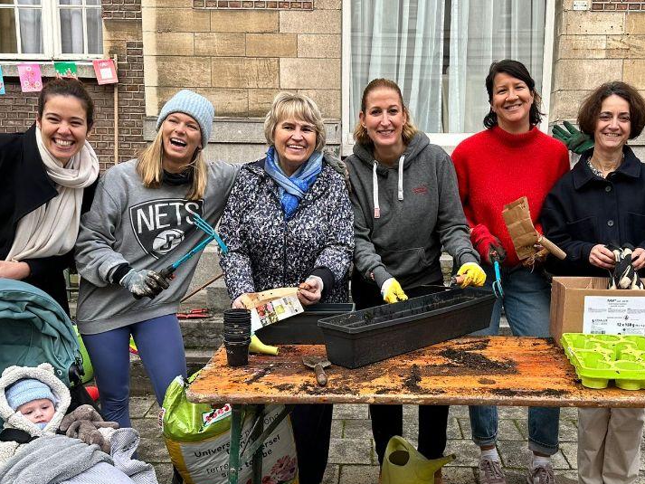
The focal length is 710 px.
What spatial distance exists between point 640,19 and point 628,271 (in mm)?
4888

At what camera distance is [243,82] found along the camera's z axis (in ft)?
23.8

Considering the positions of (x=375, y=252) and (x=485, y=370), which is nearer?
(x=485, y=370)

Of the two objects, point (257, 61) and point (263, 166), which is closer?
point (263, 166)

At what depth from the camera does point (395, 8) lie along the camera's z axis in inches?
304

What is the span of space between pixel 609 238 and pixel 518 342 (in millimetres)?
679

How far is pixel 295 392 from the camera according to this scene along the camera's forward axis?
2.60 m

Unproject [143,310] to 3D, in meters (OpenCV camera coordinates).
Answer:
(-0.90, 0.35, 3.61)

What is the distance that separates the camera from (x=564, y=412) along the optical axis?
5153mm

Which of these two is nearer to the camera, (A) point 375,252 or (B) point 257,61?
(A) point 375,252

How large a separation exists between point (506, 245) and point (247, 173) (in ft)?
4.44

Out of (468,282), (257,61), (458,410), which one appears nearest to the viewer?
(468,282)

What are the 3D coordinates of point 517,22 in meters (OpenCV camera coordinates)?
(2.10, -2.35, 7.65)

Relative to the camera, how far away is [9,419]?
2.90 m

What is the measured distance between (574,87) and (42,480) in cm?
621

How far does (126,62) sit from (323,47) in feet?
7.51

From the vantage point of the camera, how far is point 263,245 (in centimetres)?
340

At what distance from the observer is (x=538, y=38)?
7621 mm

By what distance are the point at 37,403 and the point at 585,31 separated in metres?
6.13

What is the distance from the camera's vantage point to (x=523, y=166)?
366 centimetres

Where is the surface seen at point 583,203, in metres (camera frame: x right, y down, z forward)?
(1.27, -0.19, 3.41)

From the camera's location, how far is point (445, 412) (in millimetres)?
3515

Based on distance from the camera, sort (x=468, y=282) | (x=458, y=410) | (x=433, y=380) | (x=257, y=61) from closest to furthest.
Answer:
(x=433, y=380) → (x=468, y=282) → (x=458, y=410) → (x=257, y=61)
